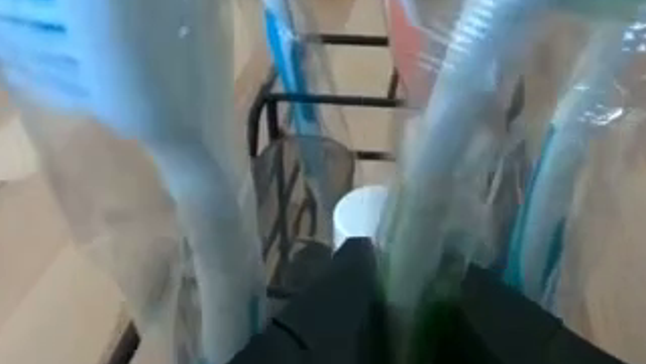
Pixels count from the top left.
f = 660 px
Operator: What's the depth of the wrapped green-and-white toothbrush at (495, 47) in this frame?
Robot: 3in.
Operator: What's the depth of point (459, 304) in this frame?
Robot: 3in.
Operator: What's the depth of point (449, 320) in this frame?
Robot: 3in.
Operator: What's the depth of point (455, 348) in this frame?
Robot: 3in.
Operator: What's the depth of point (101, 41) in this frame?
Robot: 3in.
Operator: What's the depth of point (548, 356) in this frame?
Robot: 3in.
